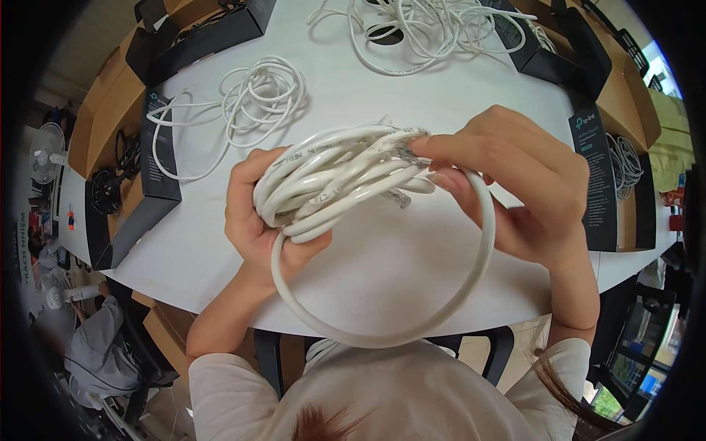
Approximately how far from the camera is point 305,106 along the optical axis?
0.853 ft

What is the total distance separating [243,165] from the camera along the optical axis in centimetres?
11.1

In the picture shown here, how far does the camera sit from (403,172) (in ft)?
0.351

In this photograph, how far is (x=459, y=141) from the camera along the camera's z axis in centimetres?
8.4

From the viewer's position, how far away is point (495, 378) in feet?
1.181

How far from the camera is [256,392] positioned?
0.177 m

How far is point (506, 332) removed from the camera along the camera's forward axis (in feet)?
1.251

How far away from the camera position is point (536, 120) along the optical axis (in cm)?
24.6

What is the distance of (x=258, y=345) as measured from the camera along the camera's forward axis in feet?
1.283
